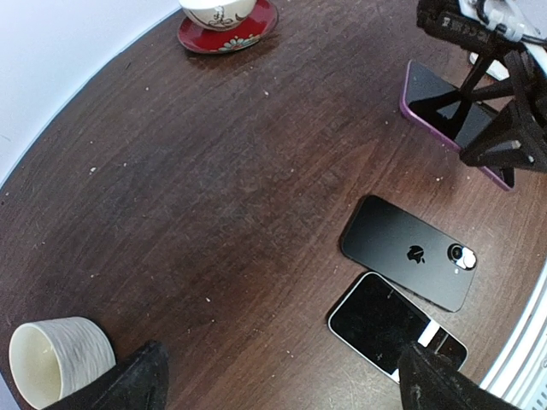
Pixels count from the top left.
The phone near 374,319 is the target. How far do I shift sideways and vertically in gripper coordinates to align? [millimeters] right: 87; down: 109
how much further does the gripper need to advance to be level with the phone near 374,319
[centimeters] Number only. 12.6
